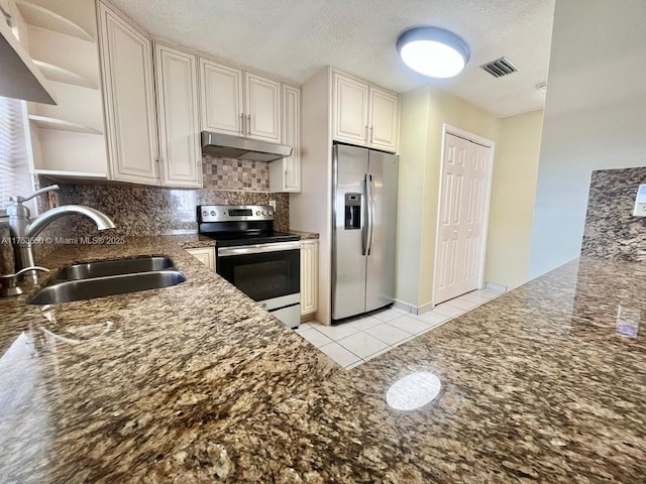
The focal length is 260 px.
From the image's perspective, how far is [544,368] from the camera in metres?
0.43

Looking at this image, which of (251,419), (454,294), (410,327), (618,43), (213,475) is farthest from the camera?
(454,294)

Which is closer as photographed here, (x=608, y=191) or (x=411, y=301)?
(x=608, y=191)

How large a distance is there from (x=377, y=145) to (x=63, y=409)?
287 centimetres

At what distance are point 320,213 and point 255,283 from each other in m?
0.91

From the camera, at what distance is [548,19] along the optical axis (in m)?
1.72

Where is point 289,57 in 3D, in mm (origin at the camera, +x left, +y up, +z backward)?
(285, 1551, -2227)

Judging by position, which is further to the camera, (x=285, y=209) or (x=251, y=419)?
(x=285, y=209)

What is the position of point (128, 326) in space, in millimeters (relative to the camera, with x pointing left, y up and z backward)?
(476, -206, -648)

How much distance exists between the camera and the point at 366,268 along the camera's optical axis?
2801 mm

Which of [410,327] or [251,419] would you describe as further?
[410,327]

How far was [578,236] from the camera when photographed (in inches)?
54.9

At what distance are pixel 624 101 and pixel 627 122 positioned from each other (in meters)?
0.10

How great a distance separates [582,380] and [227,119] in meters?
2.65

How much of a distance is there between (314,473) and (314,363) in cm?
23

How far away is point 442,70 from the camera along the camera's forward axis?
6.77 ft

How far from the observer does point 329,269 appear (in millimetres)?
2607

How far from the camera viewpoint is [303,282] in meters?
2.65

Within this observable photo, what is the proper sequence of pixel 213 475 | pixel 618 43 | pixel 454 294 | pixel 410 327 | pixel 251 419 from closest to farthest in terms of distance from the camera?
pixel 213 475 → pixel 251 419 → pixel 618 43 → pixel 410 327 → pixel 454 294

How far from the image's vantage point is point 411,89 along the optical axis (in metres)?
2.78

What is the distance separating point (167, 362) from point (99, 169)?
173 cm

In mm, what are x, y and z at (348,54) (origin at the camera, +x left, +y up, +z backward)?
(-211, 1535, -2168)

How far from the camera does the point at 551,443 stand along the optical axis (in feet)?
0.94
